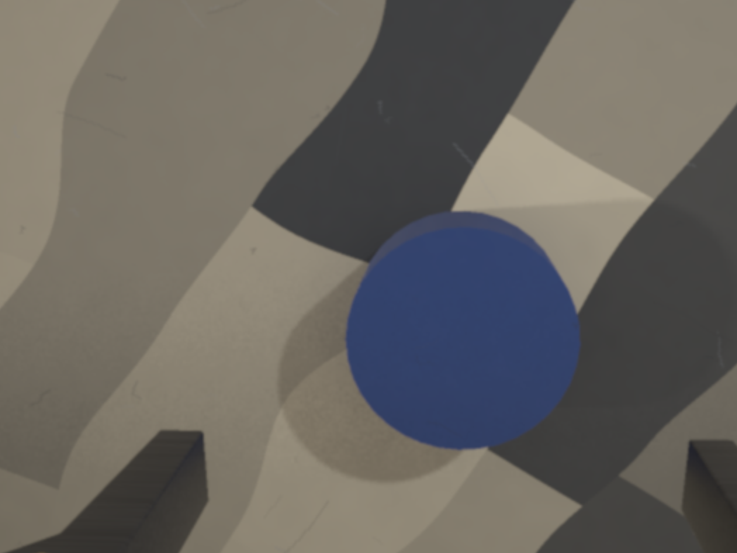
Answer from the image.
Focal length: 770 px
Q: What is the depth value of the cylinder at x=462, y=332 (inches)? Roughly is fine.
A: The cylinder at x=462, y=332 sits about 7 in away.
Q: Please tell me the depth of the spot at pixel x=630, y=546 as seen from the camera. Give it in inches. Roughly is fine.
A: Depth: 8 in.
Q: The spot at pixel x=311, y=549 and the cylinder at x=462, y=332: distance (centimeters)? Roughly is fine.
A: Around 8 cm, point to point.
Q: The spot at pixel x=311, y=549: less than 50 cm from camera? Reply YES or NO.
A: YES
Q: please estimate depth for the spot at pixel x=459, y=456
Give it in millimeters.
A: Depth: 203 mm.
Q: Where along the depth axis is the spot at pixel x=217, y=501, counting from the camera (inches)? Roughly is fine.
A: Roughly 8 in from the viewpoint.
